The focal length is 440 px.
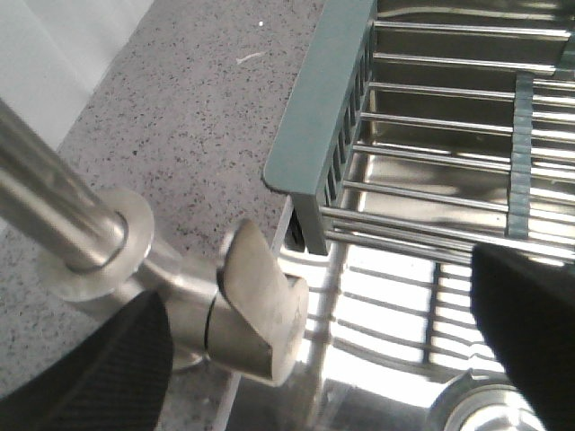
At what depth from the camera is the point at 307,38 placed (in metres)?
0.309

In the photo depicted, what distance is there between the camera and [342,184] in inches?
13.04

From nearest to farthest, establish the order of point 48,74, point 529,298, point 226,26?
point 529,298 < point 48,74 < point 226,26

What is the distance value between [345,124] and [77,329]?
212 millimetres

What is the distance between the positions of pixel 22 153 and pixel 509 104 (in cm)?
37.7

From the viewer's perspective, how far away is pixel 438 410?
0.358 m

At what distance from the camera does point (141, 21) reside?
34.7 centimetres

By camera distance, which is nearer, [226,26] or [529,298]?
[529,298]

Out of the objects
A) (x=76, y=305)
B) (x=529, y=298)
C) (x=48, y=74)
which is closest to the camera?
(x=529, y=298)

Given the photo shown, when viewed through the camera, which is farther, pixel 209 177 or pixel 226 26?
pixel 226 26

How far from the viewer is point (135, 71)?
32.0 centimetres

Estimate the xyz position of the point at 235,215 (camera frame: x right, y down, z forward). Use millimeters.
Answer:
(-25, 10, 251)

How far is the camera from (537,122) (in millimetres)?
360

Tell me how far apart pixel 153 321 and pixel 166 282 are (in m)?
0.012

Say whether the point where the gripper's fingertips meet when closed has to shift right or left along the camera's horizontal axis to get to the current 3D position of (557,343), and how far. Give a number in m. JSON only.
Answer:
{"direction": "right", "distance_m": 0.049}

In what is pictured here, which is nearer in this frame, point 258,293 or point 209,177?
point 258,293

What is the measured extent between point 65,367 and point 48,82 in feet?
0.918

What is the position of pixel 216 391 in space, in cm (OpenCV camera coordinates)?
(-3.0, 9.2, 21.0)

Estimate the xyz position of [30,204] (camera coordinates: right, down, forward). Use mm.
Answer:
(-63, 2, 113)

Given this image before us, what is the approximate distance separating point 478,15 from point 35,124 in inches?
13.23

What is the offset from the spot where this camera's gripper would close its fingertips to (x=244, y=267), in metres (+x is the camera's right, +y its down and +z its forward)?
(-0.011, -0.009, 0.012)

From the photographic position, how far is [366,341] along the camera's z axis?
37.4cm

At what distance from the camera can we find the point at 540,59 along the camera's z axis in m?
0.357

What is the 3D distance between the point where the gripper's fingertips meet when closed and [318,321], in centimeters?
27.2

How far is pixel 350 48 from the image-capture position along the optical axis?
0.291m

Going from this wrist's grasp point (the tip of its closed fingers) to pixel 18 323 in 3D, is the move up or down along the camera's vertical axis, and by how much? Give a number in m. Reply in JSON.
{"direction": "down", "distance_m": 0.038}

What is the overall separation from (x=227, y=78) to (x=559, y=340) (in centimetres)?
26.2
